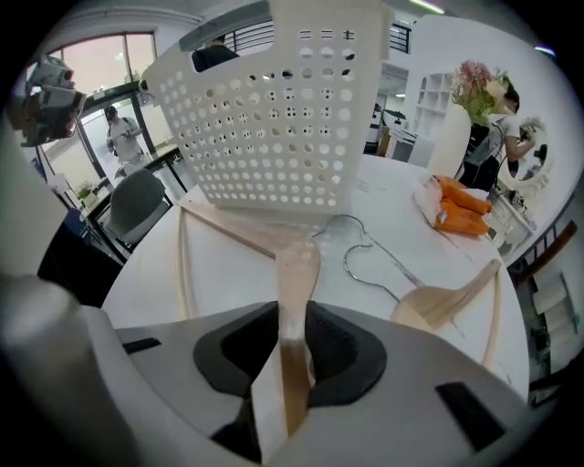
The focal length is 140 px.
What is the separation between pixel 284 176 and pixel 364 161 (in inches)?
11.31

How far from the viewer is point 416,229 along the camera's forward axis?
162 millimetres

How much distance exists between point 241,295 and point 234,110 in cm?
18.6

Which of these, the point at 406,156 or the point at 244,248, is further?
the point at 406,156

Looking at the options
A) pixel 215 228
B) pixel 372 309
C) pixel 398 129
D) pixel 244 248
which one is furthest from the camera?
pixel 398 129

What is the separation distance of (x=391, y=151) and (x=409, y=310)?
9.896 ft

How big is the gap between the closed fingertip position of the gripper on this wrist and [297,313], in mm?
17

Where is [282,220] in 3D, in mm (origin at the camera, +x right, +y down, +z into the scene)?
(-13, -17, 165)

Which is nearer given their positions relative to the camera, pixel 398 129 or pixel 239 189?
pixel 239 189

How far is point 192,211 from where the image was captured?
22.0cm

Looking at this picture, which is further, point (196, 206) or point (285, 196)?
point (196, 206)

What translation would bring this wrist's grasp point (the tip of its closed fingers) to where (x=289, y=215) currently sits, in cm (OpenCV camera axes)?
(0.2, -7.7, 6.7)

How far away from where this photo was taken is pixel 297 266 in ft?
0.423

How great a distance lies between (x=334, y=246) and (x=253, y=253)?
0.090 meters

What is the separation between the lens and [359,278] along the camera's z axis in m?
0.125

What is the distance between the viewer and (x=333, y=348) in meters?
0.068

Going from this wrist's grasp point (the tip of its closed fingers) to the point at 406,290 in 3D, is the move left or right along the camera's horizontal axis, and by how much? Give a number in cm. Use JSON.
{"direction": "right", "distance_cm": 12.0}

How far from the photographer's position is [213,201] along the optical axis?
21.3 cm

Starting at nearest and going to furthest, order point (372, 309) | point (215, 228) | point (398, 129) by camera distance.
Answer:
point (372, 309) < point (215, 228) < point (398, 129)

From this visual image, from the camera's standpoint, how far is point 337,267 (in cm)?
13.5

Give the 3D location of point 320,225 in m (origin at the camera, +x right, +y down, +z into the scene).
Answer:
(0.035, -0.011, 0.175)

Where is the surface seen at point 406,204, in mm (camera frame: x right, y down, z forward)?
(198, -52, 199)

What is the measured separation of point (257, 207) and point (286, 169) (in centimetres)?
7.1

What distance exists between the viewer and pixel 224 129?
0.122m

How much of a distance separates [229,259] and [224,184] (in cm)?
11.3

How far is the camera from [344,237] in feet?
0.524
